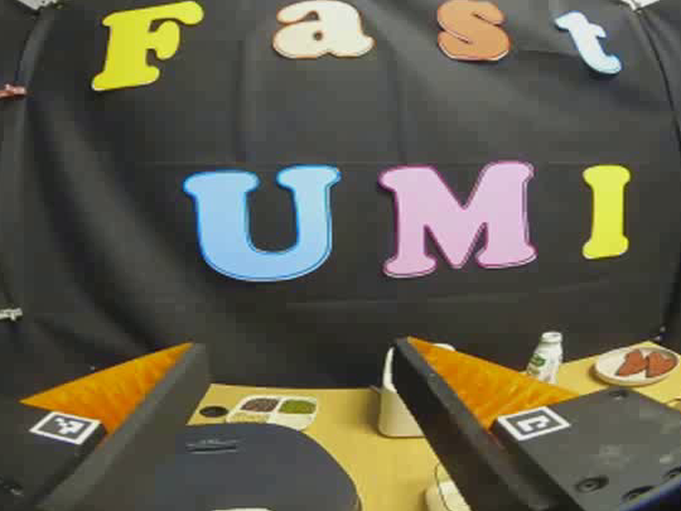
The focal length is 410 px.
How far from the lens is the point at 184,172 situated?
2.645ft

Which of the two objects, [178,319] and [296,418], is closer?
[296,418]

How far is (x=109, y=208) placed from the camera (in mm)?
795

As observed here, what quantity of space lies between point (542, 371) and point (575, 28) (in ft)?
3.140

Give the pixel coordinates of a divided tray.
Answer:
(274, 410)

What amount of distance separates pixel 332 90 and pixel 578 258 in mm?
739

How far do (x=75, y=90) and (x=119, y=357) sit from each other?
765 mm

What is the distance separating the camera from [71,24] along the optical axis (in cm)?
69.3

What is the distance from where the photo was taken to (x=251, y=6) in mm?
756

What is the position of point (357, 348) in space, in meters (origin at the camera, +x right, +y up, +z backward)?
(0.043, -0.250, -0.922)

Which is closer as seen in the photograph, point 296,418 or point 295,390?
point 296,418

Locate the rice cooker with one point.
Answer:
(244,488)

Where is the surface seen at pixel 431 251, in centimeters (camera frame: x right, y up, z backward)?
(20.5, 0.5, -88.6)

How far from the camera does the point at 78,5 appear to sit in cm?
68.4

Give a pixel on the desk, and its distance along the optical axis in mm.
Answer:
(378, 485), 498 mm

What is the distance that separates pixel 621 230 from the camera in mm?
848

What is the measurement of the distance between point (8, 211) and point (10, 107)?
1.019 feet

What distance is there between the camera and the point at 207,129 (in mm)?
795

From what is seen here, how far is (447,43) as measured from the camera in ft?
2.653
